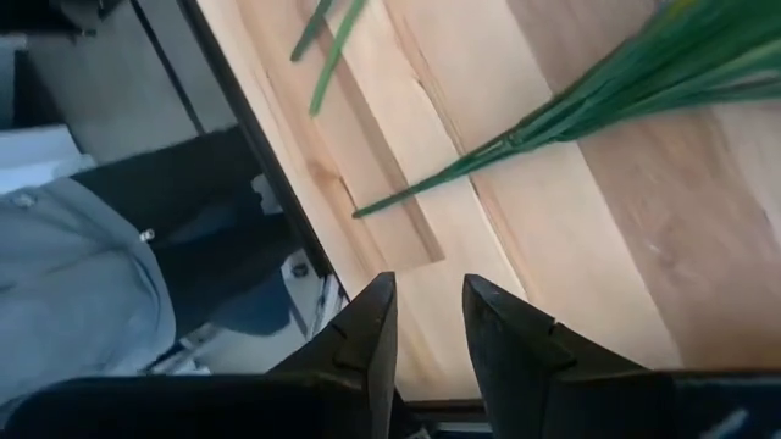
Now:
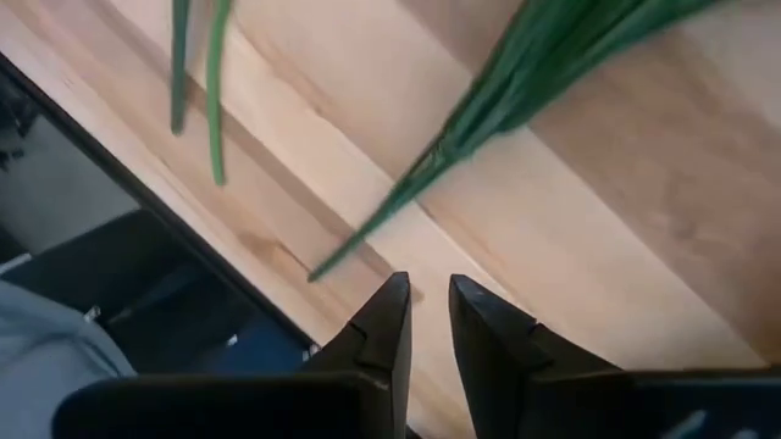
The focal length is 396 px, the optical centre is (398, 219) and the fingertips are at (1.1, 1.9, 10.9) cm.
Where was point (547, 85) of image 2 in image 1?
[606, 116]
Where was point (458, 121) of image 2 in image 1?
[531, 122]
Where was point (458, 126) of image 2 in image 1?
[530, 125]
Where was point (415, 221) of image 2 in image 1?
[462, 191]
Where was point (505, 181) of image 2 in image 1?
[546, 181]
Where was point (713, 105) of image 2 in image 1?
[721, 175]
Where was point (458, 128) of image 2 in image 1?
[529, 127]
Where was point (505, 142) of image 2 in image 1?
[557, 149]
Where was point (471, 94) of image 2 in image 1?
[550, 105]
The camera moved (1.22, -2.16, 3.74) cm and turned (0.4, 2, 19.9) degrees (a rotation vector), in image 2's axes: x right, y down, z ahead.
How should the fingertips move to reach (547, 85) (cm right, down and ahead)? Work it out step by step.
Same point in image 1: (606, 116)
Lens distortion: small
Without the rotation = (606, 116) rotated by (-0.4, -2, -19.9) degrees = (543, 59)
Disparity in y = 59 - 85 = -26 px
Pixels from centre = 59 - 219 = -160 px
Depth = (focal length * move down - pixels from centre * move ahead) / disparity = (396 * (-2.16) - (-160) * 3.74) / (-26) = (-855.36 - (-598.4)) / (-26) = -256.96 / (-26) = 9.9 cm
Right of the camera = (x - centre x) * depth / focal length = (547 - 398) * 9.9 / 396 = 3.7 cm
Down from the camera = (y - centre y) * depth / focal length = (85 - 219) * 9.9 / 396 = -3.4 cm
From the fingertips = (right, down, depth) - fingertips = (3.7, -3.4, 9.9) - (1.1, 1.9, 10.9) = (2.6, -5.3, -1.0) cm
Would the fingertips close on that exact spot? no
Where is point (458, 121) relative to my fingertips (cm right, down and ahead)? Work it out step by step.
Same point in image 1: (531, 122)
Lens distortion: small
Without the rotation = (531, 122) rotated by (-0.4, -2, -19.9) degrees = (476, 89)
Disparity in y = 89 - 121 = -32 px
Pixels from centre = 89 - 219 = -130 px
Depth = (focal length * move down - pixels from centre * move ahead) / disparity = (396 * (-2.16) - (-130) * 3.74) / (-32) = (-855.36 - (-486.2)) / (-32) = -369.16 / (-32) = 11.5 cm
Right of the camera = (x - centre x) * depth / focal length = (458 - 398) * 11.5 / 396 = 1.7 cm
Down from the camera = (y - centre y) * depth / focal length = (121 - 219) * 11.5 / 396 = -2.8 cm
From the fingertips = (right, down, depth) - fingertips = (1.7, -2.8, 11.5) - (1.1, 1.9, 10.9) = (0.6, -4.7, 0.6) cm
Would the fingertips close on that exact spot? no
